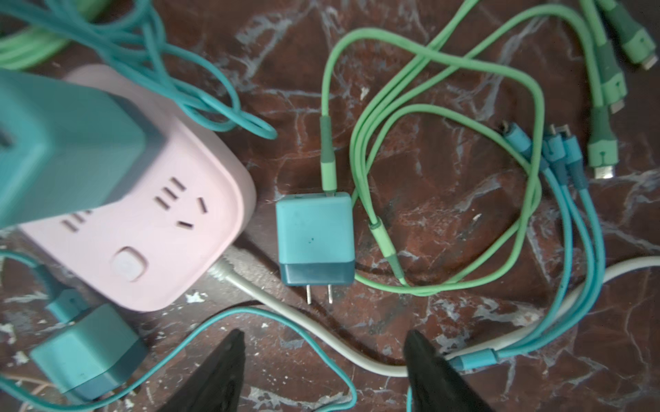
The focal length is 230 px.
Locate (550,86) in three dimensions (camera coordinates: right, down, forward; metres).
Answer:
(0.129, -0.064, 0.131)

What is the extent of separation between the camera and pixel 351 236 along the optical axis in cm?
12.2

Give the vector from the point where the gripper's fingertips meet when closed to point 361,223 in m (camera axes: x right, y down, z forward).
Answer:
(0.026, -0.040, 0.055)

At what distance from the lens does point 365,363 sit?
0.546 feet

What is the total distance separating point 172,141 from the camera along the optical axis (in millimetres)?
107

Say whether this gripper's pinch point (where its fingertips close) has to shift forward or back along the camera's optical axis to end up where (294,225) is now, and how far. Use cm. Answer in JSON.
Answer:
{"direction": "forward", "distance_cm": 2.7}

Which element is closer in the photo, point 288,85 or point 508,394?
point 288,85

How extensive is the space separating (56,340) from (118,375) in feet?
0.132

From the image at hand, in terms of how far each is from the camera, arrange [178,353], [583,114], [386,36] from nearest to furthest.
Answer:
[386,36]
[583,114]
[178,353]

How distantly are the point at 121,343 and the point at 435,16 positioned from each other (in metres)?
0.264

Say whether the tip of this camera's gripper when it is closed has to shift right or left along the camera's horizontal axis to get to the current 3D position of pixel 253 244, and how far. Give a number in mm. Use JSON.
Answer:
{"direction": "left", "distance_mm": 44}

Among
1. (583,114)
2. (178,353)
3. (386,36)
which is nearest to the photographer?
(386,36)

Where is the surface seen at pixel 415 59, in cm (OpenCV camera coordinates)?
(4.9, -7.3, 12.2)

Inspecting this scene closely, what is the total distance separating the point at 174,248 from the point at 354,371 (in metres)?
0.153

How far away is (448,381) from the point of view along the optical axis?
6.5 centimetres

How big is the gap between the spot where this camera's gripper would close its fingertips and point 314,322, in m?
0.067

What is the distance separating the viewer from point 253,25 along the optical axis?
4.78 inches

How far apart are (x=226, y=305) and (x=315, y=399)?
4.06 inches

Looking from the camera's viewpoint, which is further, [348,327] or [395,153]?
[348,327]

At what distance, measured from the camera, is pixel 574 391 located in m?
0.188

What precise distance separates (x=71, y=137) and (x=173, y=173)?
0.045 meters

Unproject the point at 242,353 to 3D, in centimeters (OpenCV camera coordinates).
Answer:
(-3.1, 5.4, 9.2)

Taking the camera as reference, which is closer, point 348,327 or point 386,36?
point 386,36

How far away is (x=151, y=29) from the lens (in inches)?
3.85

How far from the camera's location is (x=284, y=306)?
14.7 cm

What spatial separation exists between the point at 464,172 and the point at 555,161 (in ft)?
0.161

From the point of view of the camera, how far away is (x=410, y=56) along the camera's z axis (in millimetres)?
126
